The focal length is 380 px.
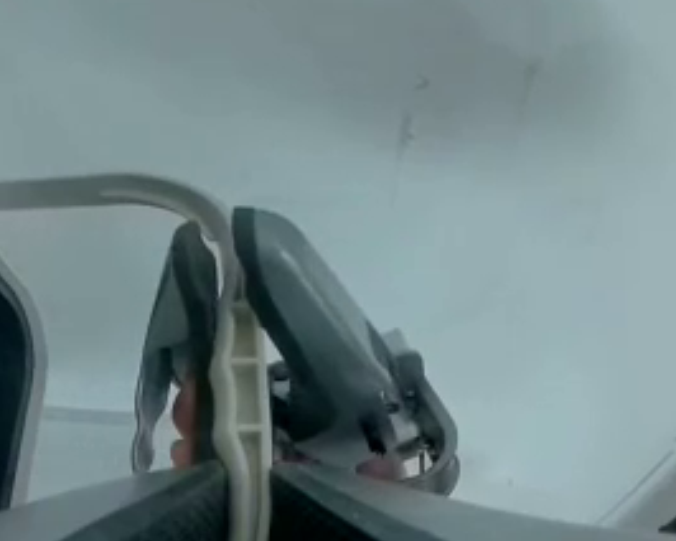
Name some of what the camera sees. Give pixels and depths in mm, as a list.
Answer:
- thin white handle (227, 377): 107 mm

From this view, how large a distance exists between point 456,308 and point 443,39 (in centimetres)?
30.7

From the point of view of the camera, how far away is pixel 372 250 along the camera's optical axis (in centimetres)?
43.1

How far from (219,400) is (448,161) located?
371mm

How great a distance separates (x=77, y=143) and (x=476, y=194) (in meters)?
0.420

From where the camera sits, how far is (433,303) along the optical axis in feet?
1.586

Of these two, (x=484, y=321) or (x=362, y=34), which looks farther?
(x=484, y=321)

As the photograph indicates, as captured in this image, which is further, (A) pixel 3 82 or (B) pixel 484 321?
(B) pixel 484 321

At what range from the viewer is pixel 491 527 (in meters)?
0.073

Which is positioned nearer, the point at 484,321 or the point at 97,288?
the point at 97,288

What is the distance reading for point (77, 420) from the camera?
1.416 ft

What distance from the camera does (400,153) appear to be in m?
0.390

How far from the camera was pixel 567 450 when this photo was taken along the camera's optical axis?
0.697 meters

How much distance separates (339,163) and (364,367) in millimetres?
284

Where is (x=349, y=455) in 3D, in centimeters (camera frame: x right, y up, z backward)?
(0.7, -7.8, -15.4)

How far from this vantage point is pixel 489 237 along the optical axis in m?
0.460

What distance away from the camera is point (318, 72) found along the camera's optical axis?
33.7 centimetres

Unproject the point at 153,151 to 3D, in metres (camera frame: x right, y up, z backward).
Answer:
(-0.170, 0.117, -0.327)
